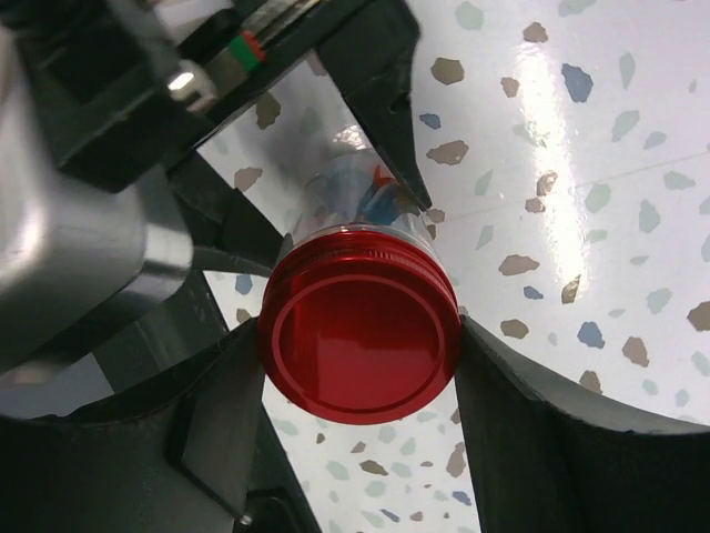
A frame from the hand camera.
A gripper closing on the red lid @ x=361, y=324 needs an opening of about 0.059 m.
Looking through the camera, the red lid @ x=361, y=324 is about 0.130 m away.
